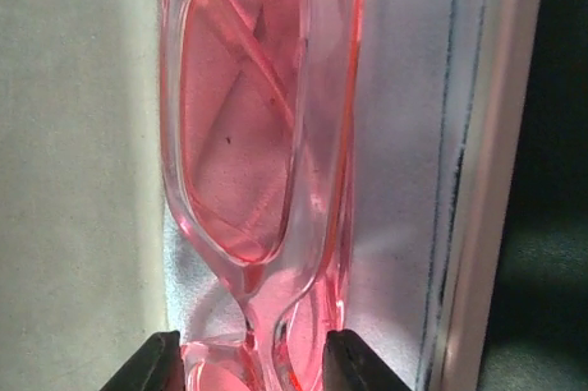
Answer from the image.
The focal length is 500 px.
Question: Sighting down the gripper, is the case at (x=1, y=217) within 3 cm of that line? True or false?
Answer: False

Question: How far is the case beyond where the jaws currently end, along the gripper axis? [cm]
Answer: Close to 2.1 cm.

